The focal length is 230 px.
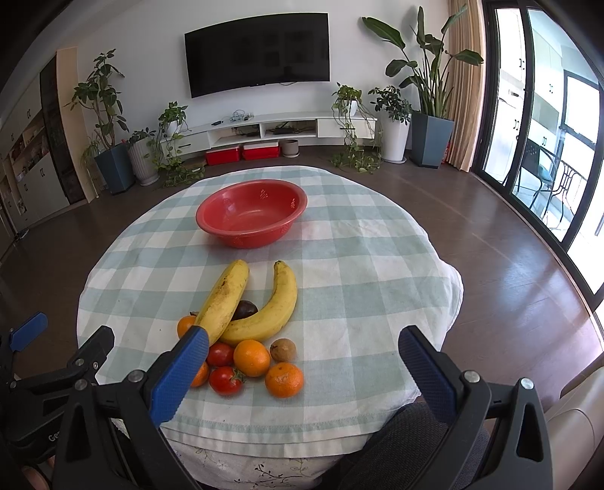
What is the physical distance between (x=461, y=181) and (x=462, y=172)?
35.7cm

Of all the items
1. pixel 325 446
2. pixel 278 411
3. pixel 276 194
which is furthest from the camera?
pixel 276 194

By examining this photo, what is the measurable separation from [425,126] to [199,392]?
231.9 centimetres

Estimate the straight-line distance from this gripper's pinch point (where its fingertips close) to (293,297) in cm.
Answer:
15.0

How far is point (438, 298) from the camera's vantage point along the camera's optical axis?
28.5cm

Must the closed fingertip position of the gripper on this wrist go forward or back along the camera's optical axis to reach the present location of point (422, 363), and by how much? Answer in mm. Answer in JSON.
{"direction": "back", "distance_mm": 49}

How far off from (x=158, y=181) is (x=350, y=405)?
2.565 metres

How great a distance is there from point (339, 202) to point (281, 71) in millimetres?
1991

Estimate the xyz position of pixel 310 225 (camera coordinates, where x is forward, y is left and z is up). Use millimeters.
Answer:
(424, -14, 68)

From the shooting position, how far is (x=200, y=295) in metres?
0.310

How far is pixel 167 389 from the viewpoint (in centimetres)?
6.5

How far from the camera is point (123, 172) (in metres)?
1.811

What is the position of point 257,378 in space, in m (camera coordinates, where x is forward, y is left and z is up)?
(0.223, 0.049, -0.125)

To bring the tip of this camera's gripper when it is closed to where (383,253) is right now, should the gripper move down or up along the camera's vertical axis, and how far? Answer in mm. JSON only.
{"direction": "up", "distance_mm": 51}

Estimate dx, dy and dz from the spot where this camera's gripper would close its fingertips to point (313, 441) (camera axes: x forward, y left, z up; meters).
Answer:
(0.034, -0.009, -0.126)

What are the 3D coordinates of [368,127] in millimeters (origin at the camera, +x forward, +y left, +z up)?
(1735, -580, 1183)

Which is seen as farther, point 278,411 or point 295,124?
point 295,124

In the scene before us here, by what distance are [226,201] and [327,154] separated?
1925mm

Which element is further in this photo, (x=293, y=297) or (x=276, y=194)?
(x=276, y=194)

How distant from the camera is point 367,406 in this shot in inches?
7.37

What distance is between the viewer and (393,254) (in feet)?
1.169

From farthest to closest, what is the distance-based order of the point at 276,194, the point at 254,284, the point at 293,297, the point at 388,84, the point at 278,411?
the point at 388,84 > the point at 276,194 > the point at 254,284 > the point at 293,297 > the point at 278,411

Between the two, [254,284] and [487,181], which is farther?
[487,181]

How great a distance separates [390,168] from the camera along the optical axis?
1.863 metres

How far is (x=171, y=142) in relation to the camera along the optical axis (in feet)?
5.581

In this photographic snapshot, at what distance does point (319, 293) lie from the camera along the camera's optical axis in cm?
30.8

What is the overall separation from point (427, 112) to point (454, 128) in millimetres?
509
